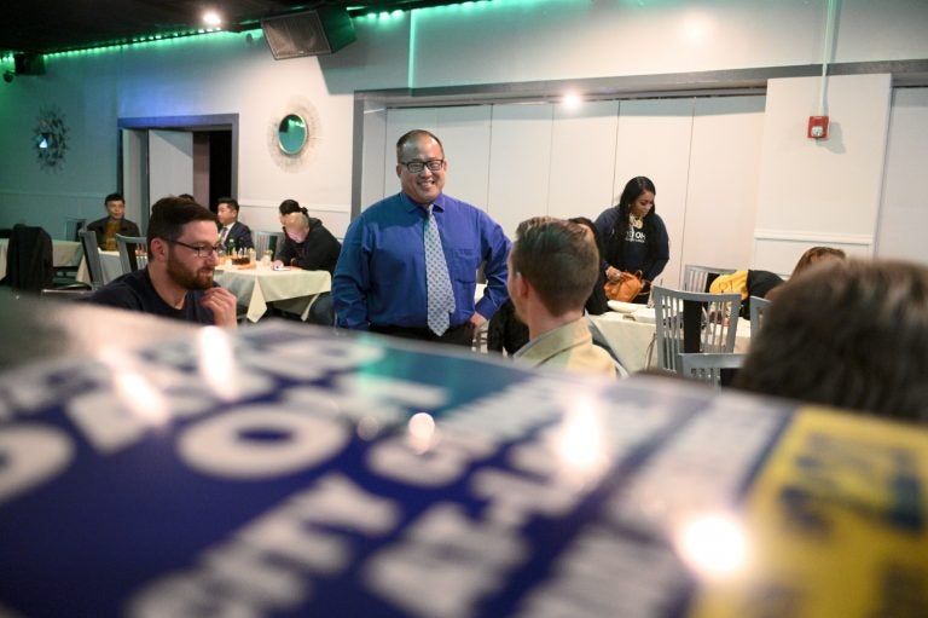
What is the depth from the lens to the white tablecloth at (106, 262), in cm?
599.6
